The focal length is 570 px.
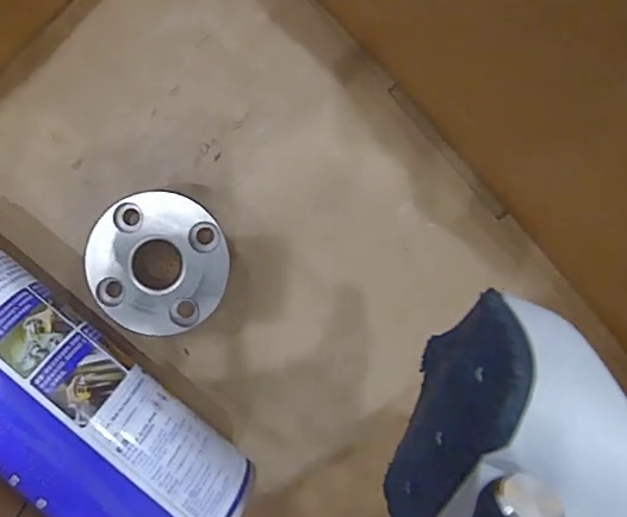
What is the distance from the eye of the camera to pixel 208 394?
9.42 inches

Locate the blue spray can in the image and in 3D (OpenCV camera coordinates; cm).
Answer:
[50,392], at (-8.6, 4.5, 17.3)

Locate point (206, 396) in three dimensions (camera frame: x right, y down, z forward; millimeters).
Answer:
(-46, 60, 239)

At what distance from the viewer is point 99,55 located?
0.724 ft

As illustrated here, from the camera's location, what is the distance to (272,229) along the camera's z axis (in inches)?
9.21

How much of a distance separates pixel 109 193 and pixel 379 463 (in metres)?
0.16

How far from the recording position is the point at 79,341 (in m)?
0.19

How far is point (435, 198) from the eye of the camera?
23.8cm

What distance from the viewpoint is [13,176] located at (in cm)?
22.2

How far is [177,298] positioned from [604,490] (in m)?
0.16

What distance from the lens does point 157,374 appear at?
0.775 feet

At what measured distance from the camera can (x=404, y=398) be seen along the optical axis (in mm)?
246

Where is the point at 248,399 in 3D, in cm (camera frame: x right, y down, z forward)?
(-2.8, 6.1, 24.1)

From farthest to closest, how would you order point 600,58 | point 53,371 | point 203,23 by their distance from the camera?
1. point 203,23
2. point 53,371
3. point 600,58

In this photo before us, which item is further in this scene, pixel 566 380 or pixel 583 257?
pixel 583 257

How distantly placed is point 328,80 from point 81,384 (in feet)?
0.48

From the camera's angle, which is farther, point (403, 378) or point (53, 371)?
point (403, 378)

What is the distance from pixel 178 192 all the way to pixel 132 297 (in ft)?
0.16
